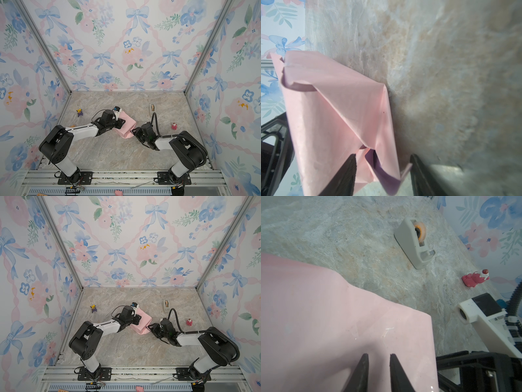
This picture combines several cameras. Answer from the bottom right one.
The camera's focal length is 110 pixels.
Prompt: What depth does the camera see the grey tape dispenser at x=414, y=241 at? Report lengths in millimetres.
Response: 281 mm

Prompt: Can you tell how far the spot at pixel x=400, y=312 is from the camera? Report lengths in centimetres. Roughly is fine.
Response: 14 cm

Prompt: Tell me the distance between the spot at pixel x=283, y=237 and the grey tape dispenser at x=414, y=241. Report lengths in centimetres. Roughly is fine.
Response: 26 cm

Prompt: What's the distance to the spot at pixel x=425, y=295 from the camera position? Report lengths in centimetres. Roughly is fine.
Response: 28 cm

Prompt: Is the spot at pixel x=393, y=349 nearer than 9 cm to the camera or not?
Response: no

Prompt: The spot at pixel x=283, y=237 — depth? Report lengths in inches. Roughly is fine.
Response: 7 in

